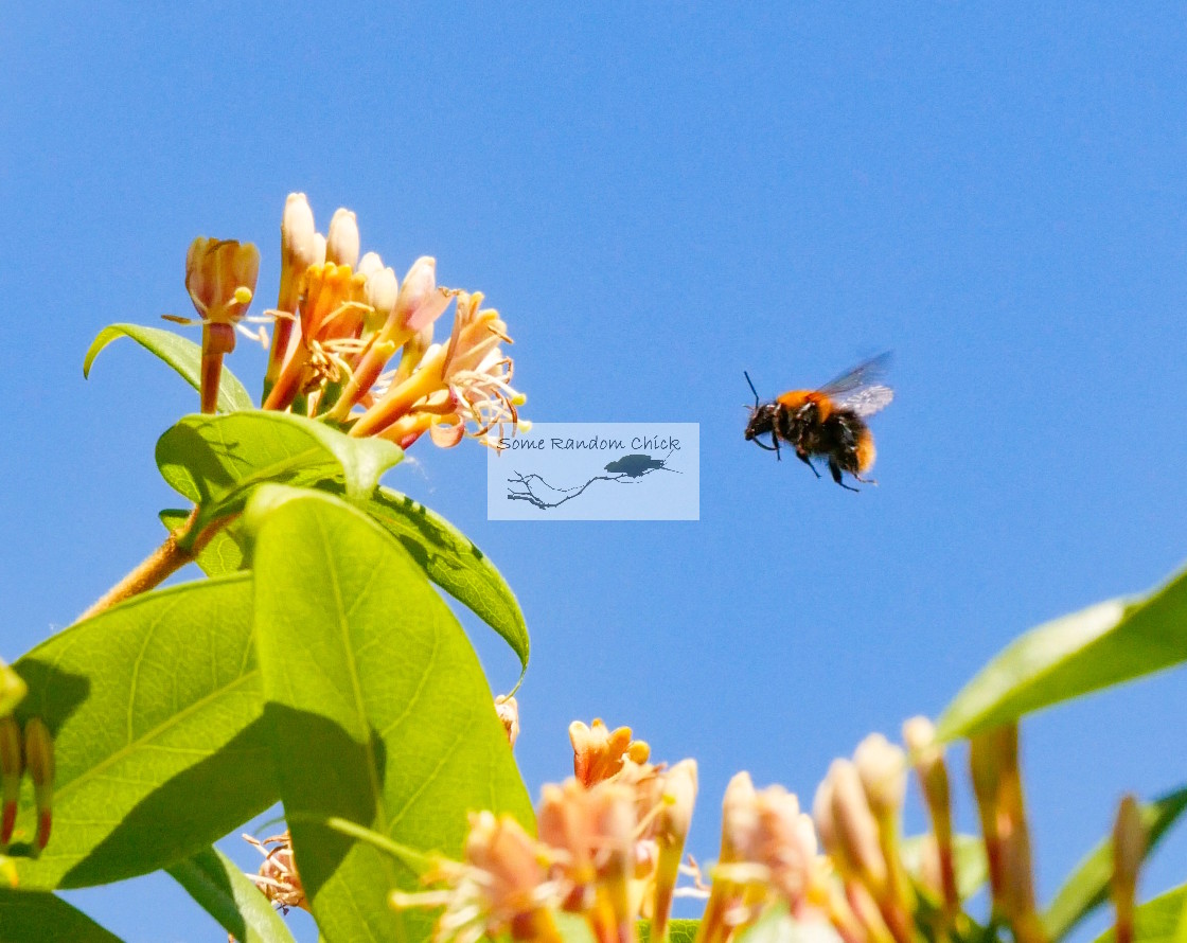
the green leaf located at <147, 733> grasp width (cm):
3.0
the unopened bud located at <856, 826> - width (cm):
0.3
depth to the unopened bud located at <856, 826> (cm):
16.3
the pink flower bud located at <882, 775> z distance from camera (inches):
6.4
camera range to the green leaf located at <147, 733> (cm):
20.6
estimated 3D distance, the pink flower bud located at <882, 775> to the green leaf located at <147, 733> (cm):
8.3
